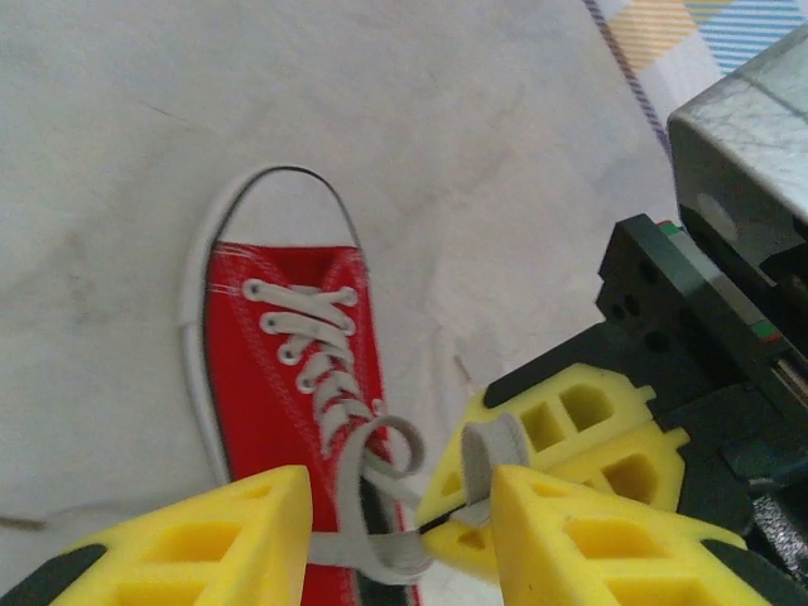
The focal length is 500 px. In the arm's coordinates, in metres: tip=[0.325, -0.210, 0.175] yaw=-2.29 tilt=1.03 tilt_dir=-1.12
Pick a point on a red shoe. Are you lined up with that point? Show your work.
Red shoe: at (279, 340)
Going straight down, the gripper lands at: (202, 525)
Error right in the picture: about 0.011 m
Error up in the picture: about 0.074 m
Picture right, in the arm's axes = (cos(yaw), sin(yaw)) = (cos(-2.29), sin(-2.29)) = (-0.659, -0.752)
Picture up, in the arm's axes = (-sin(yaw), cos(yaw)) = (0.752, -0.659)
Move = error right * picture right + error up * picture up = 0.011 * (-0.659, -0.752) + 0.074 * (0.752, -0.659) = (0.048, -0.057) m
Target = tip + move = (0.325, -0.210) + (0.048, -0.057) = (0.373, -0.267) m
Distance to move = sqrt(0.048^2 + (-0.057)^2) = 0.075 m
Lined up (within 0.02 m)? 0.075 >= 0.02, so no
